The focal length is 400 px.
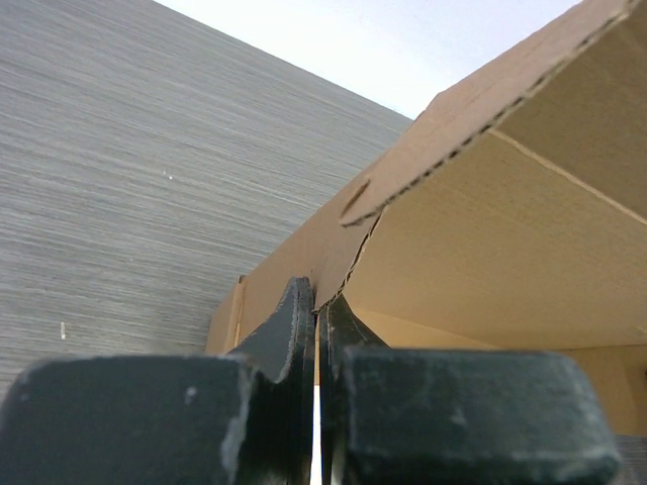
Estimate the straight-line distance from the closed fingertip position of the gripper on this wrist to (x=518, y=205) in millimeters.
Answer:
84

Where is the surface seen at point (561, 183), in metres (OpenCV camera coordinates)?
(0.084, -0.022, 0.139)

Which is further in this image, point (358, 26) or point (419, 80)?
point (419, 80)

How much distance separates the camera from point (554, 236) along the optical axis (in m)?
0.167

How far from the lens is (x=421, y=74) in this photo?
1.812 ft

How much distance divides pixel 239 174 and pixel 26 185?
16.2cm

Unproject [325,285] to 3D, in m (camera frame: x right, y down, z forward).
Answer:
(0.000, 0.012, 0.120)

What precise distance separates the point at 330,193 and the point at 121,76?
8.77 inches

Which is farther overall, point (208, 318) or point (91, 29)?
point (91, 29)

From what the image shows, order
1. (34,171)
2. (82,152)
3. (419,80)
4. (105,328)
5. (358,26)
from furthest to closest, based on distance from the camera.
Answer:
(419,80), (358,26), (82,152), (34,171), (105,328)

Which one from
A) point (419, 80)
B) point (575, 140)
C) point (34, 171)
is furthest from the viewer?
point (419, 80)

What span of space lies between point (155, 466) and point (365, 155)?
1.536 ft

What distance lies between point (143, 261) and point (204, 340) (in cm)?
7.3

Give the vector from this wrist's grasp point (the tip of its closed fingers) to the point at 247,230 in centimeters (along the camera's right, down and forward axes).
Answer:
(-6.3, -3.0, 19.4)

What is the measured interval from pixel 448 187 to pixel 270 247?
0.731 feet

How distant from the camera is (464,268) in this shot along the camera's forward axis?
19.7 centimetres

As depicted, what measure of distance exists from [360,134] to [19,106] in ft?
1.108

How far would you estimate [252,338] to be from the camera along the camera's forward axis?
91 mm

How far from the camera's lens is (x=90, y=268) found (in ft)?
0.878

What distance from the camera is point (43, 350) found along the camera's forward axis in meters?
0.233

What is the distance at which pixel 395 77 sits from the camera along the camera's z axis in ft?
1.825

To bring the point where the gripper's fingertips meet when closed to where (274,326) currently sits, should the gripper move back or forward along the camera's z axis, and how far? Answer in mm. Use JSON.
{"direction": "back", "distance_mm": 51}

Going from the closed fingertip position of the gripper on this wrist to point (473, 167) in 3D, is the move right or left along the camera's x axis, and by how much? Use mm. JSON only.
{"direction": "right", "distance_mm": 54}

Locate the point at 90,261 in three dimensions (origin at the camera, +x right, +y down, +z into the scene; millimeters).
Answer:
(-160, 11, 270)

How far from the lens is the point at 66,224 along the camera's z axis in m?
0.274

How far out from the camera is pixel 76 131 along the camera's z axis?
0.311 meters

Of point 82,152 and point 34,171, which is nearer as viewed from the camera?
point 34,171
